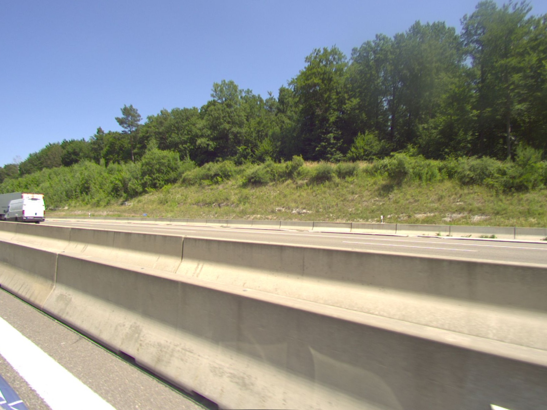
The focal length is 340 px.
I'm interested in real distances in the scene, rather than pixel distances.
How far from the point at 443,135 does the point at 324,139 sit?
17455 millimetres

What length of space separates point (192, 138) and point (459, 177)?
58913 mm

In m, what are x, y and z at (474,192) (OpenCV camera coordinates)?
(16.36, -1.02, 28.63)

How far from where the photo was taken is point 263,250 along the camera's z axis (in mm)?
13109

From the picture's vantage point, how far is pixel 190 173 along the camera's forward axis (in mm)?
59138

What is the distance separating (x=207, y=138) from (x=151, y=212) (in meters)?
26.3

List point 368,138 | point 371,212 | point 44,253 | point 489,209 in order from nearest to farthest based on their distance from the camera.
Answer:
point 44,253
point 489,209
point 371,212
point 368,138

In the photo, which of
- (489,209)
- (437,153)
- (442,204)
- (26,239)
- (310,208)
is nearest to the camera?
(26,239)

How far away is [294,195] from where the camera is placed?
40303 mm

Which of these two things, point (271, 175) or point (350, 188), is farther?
point (271, 175)

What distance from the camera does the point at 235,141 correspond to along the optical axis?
233 ft

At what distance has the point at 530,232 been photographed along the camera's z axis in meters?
21.1

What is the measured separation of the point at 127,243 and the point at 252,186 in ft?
130

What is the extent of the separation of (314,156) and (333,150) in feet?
10.0

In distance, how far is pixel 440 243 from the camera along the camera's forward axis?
18629 mm

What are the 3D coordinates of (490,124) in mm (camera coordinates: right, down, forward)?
(29472, -10632, 47938)

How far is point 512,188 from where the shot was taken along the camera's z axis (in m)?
27.1

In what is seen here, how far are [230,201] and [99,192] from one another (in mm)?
44295

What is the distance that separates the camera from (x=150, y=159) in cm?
6349

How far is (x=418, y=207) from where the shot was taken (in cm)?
2988

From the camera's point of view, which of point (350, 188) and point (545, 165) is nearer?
point (545, 165)

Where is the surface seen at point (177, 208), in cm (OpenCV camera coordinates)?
(-1478, 52, 5177)

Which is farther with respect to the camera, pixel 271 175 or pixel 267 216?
pixel 271 175
